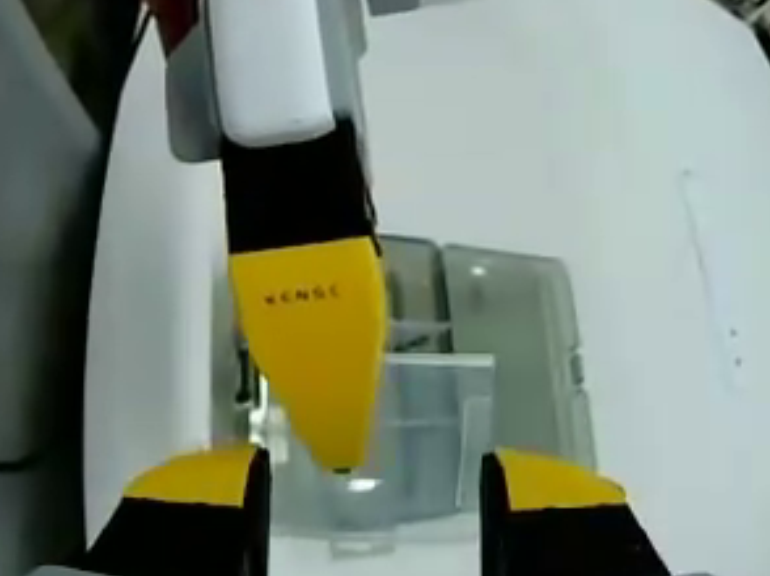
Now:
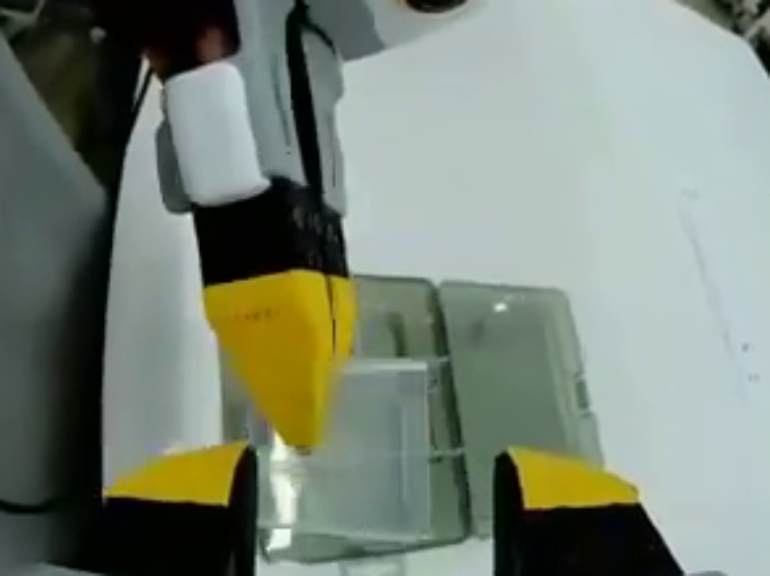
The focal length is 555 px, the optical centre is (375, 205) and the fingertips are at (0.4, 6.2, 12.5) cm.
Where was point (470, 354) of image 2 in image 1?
[469, 321]
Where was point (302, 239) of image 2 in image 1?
[362, 195]
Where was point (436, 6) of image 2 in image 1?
out of view
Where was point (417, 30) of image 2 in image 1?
out of view
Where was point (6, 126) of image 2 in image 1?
out of view
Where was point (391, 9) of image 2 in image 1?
out of view
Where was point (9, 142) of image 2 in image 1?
[2, 75]
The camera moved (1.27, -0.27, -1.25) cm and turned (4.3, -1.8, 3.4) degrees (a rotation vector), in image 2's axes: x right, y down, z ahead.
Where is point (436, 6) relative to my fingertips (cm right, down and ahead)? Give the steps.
Match in image 1: out of view, so can't triangulate
Depth: about 16.4 cm
Right of the camera: about 1.9 cm
Down from the camera: about -6.2 cm
Offset = (right, down, depth) - fingertips = (1.9, -6.2, 16.4) - (0.4, 6.2, 12.5) = (1.5, -12.4, 3.9) cm
Between the fingers? no
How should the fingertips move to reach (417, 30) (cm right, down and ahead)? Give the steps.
Match in image 1: out of view, so can't triangulate
Depth: about 17.5 cm
Right of the camera: about 1.4 cm
Down from the camera: about -5.7 cm
Offset = (right, down, depth) - fingertips = (1.4, -5.7, 17.5) - (0.4, 6.2, 12.5) = (1.0, -11.9, 5.0) cm
Between the fingers? no
